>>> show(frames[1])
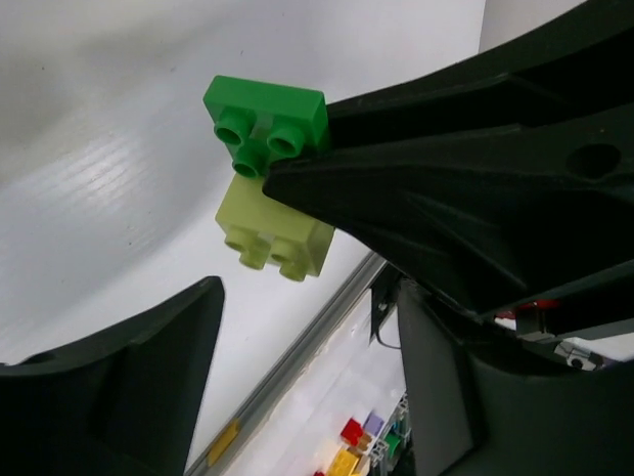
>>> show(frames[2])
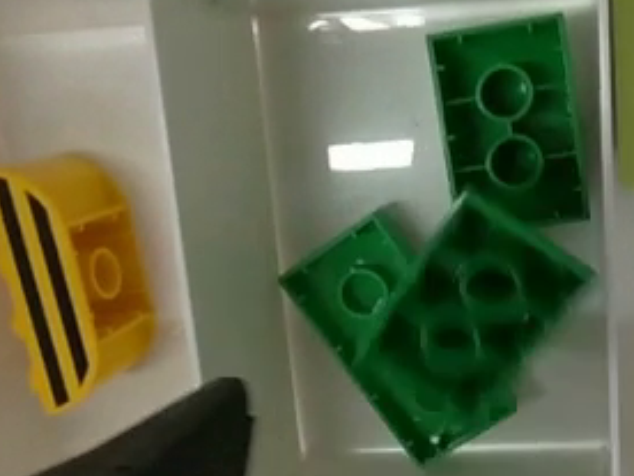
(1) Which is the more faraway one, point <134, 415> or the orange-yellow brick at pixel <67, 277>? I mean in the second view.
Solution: Point <134, 415>.
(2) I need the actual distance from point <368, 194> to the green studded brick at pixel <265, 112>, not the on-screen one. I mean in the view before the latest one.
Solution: 34 millimetres.
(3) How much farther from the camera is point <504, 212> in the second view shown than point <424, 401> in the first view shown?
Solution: 100 millimetres.
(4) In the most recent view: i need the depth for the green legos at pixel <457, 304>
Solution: 212 millimetres.
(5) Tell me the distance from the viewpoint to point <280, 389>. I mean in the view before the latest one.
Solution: 389 millimetres.
